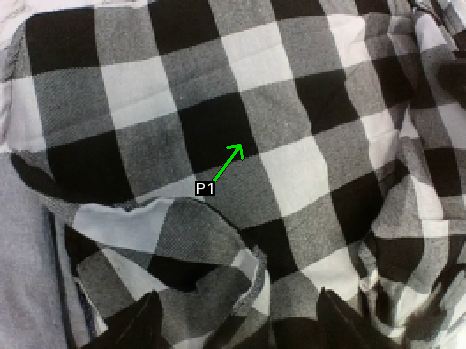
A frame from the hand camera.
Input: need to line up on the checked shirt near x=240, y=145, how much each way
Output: The offset is 0.1 centimeters right and 4.5 centimeters up.
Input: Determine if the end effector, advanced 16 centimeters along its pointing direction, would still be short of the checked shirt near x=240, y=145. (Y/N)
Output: N
